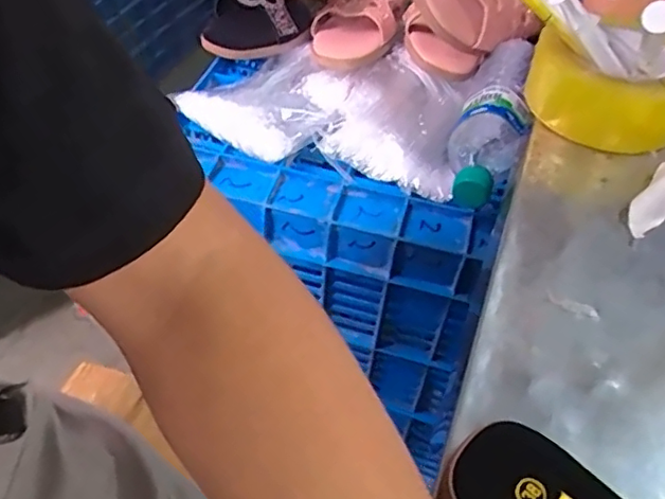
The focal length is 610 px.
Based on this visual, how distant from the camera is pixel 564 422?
29.2 centimetres

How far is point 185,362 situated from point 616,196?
0.320m

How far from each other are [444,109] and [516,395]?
0.374 m

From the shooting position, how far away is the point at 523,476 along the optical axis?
25.3cm

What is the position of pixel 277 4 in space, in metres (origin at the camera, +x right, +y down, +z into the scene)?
(-0.059, -0.265, 0.670)

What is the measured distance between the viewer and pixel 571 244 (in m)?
0.381

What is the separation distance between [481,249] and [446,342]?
115mm

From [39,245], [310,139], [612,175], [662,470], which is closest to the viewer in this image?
[39,245]

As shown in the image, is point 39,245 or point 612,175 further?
point 612,175

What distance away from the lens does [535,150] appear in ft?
1.476

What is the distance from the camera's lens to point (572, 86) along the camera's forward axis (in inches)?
18.15

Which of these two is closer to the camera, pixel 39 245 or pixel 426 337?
pixel 39 245

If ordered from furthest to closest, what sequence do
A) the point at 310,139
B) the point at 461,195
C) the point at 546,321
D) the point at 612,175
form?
the point at 310,139, the point at 461,195, the point at 612,175, the point at 546,321

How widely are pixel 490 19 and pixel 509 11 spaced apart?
20mm

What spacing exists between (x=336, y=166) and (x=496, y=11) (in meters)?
0.241

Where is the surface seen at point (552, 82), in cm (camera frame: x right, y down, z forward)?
(17.8, -13.5, 48.9)

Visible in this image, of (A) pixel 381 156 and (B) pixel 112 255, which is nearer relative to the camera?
(B) pixel 112 255

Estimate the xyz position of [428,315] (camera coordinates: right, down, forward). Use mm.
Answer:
(92, 63, 586)

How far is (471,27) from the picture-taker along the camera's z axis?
0.620 metres

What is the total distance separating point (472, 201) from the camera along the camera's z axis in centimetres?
51.6

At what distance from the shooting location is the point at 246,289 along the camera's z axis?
0.736 feet

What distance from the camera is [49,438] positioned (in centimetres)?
33.7

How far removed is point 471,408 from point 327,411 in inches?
4.51
